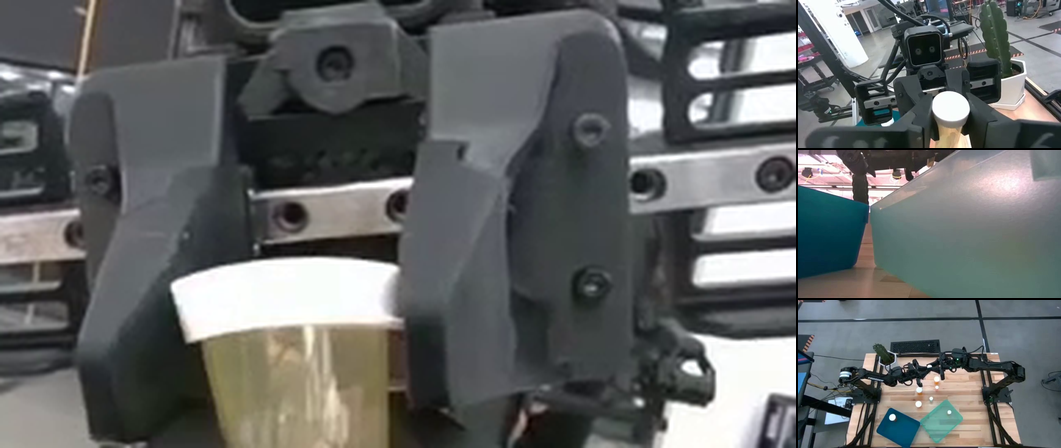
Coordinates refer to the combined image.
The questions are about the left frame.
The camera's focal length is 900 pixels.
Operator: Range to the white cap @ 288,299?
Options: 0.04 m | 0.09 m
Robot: 0.09 m
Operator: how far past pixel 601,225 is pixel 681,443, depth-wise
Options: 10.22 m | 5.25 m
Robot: 5.25 m
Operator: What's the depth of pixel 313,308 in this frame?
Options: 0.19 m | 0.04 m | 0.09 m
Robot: 0.09 m
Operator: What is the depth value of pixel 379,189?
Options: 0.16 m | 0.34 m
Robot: 0.16 m
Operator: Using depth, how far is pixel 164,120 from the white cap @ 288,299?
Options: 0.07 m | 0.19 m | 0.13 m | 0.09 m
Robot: 0.07 m
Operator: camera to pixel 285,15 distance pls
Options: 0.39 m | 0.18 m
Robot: 0.18 m
